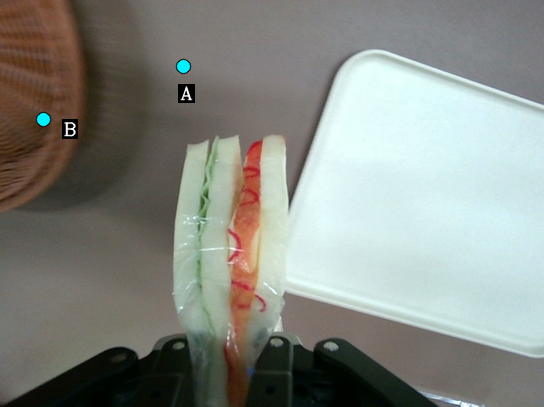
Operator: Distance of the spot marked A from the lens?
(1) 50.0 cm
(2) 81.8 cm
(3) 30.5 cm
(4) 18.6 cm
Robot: (3) 30.5 cm
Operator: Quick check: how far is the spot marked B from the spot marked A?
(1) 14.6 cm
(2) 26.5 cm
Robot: (1) 14.6 cm
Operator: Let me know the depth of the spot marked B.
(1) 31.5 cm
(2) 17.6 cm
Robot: (1) 31.5 cm
